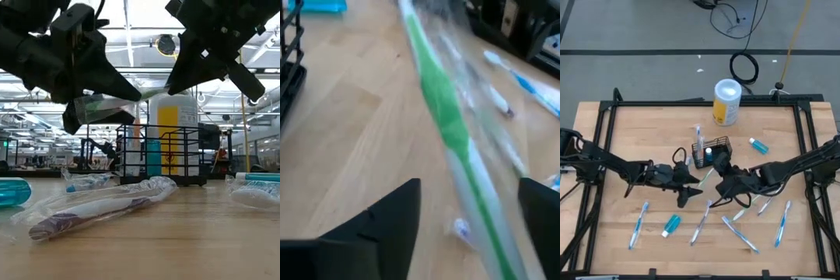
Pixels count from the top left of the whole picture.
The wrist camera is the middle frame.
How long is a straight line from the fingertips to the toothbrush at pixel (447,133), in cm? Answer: 16.6 cm.
